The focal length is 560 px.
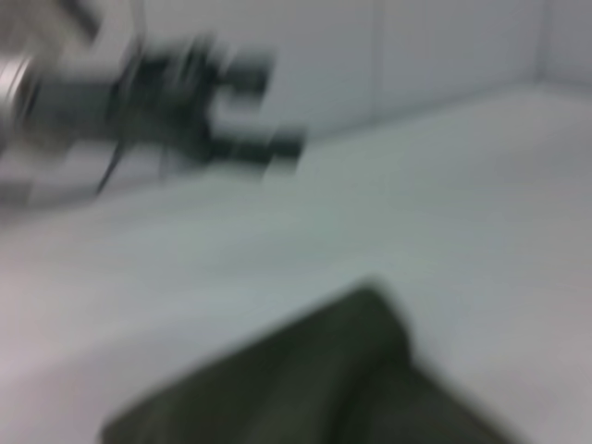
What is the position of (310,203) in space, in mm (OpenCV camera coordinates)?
(12, -26, 734)

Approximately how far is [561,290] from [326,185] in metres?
0.37

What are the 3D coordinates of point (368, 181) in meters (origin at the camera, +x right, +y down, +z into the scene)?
(0.095, -0.059, 0.788)

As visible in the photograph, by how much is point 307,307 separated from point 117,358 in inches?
6.53

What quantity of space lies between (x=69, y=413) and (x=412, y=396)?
0.816ft

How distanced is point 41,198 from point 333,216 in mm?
412

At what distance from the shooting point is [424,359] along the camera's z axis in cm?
42.7

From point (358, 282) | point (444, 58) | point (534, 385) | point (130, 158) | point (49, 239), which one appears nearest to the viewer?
point (534, 385)

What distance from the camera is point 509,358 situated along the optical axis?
0.42 meters

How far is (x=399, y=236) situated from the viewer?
24.50 inches

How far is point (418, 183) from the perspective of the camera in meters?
0.76

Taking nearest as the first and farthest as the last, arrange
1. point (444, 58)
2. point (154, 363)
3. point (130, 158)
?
point (154, 363), point (130, 158), point (444, 58)

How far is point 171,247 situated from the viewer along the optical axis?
0.65 m

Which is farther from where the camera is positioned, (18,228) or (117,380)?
(18,228)

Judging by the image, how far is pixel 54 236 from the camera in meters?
0.71

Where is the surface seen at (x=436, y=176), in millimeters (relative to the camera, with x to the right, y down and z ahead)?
(187, -66, 780)

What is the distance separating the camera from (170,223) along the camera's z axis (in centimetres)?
71.8

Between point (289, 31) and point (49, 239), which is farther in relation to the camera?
point (289, 31)

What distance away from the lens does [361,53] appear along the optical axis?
0.93 m

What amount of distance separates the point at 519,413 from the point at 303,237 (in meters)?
0.33

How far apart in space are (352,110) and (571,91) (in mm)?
431

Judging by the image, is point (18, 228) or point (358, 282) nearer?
point (358, 282)

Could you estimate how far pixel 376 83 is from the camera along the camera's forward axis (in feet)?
3.19
